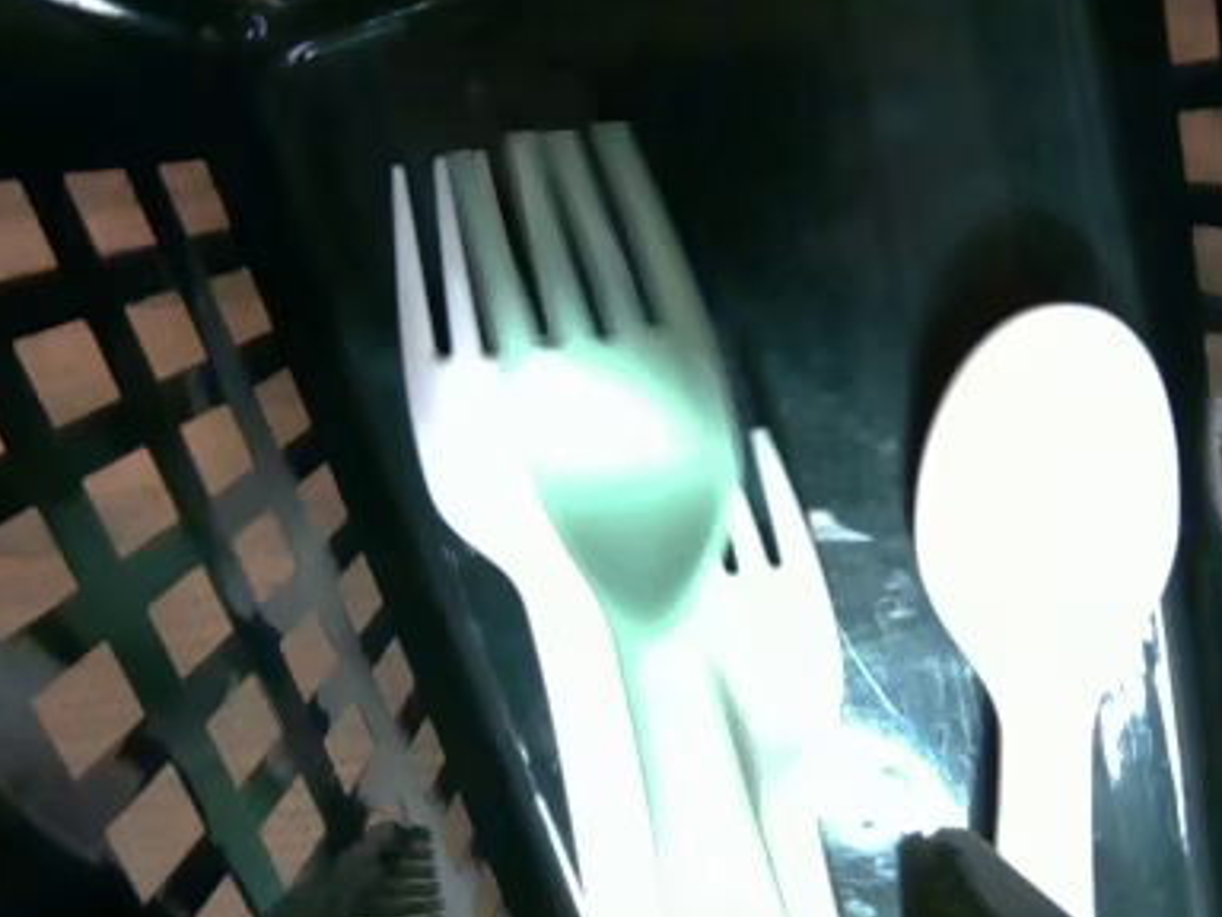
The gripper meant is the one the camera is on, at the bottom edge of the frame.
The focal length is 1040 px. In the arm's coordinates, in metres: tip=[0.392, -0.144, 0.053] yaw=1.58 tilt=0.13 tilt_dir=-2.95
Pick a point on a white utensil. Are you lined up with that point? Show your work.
White utensil: at (1048, 469)
Spot straight below the gripper: (660, 611)
Error right in the image ≈ 0.051 m
Error up in the image ≈ 0.026 m
Image right, in the arm's axes = (cos(yaw), sin(yaw)) = (cos(1.58), sin(1.58)) = (-0.009, 1.000)
Image up, in the arm's axes = (-sin(yaw), cos(yaw)) = (-1.000, -0.009)
Move = error right · image right + error up · image up = 0.051 · (-0.009, 1.000) + 0.026 · (-1.000, -0.009) = (-0.026, 0.051) m
Target = tip + move = (0.392, -0.144) + (-0.026, 0.051) = (0.366, -0.093) m
Distance to move = √((-0.026)² + 0.051²) = 0.057 m
Lined up (within 0.02 m)? 0.057 ≥ 0.02, so no
